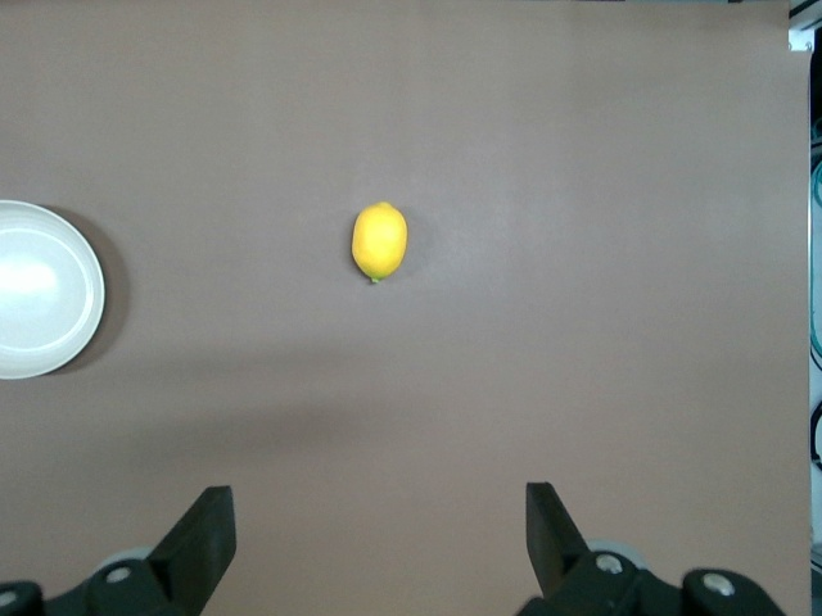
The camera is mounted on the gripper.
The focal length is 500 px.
The distance separating the yellow lemon from the fingertips is 41.6 centimeters.
